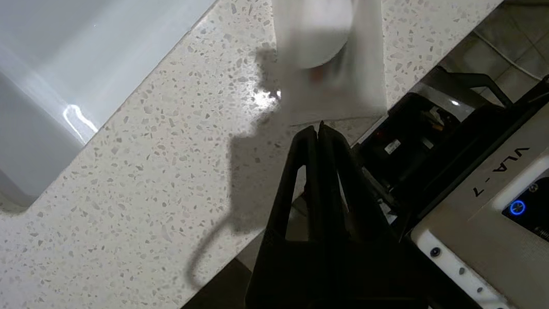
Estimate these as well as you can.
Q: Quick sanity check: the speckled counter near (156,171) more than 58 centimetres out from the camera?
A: nope
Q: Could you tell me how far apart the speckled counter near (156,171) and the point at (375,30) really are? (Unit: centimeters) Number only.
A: 17.0
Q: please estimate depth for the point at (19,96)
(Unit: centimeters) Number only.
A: 33.7
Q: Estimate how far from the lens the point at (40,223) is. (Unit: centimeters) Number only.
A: 24.4
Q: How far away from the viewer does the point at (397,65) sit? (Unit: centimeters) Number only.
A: 21.1
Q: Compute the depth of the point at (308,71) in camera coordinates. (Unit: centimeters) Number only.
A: 20.8
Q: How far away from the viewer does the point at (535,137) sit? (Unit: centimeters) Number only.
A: 27.8
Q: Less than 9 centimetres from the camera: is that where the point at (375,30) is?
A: nope
